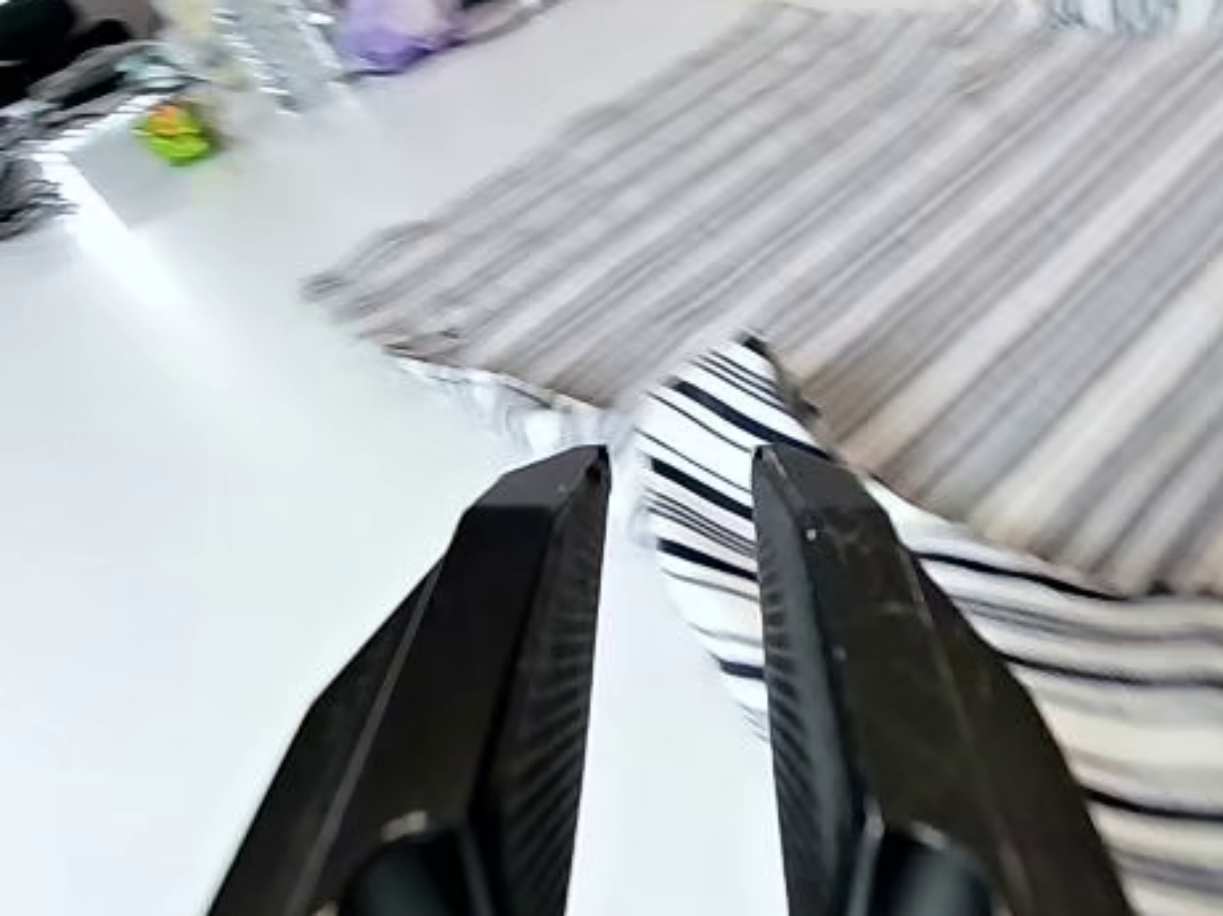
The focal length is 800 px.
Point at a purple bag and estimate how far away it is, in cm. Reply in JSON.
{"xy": [401, 17], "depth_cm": 70.5}
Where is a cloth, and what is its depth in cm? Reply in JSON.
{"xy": [1118, 263], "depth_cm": 22.2}
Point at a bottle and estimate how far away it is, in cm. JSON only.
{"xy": [271, 19], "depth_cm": 66.3}
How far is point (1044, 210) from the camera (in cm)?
25.2
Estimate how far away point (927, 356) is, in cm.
21.6
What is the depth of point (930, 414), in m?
0.199
